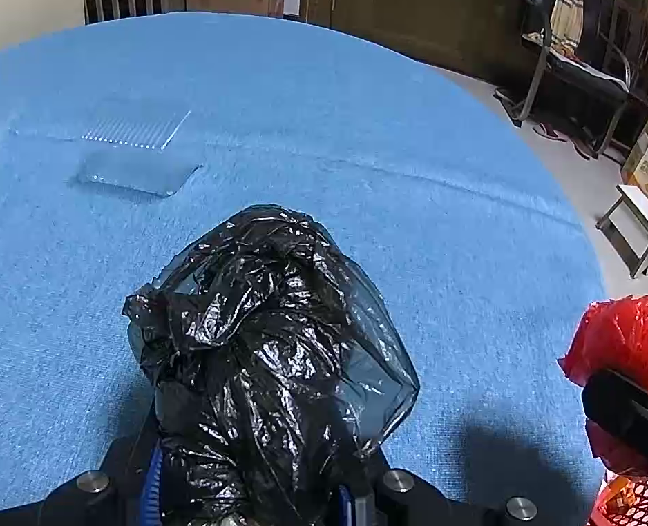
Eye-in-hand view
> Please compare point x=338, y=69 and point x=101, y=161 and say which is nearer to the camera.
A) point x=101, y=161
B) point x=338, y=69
A) point x=101, y=161
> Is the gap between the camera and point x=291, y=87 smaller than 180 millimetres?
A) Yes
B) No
B) No
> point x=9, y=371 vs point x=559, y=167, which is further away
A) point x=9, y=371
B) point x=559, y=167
B) point x=559, y=167
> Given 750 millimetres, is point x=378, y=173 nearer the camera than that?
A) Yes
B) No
A) Yes
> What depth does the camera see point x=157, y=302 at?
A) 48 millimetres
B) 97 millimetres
B) 97 millimetres
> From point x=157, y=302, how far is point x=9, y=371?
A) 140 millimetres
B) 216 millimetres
A) 140 millimetres
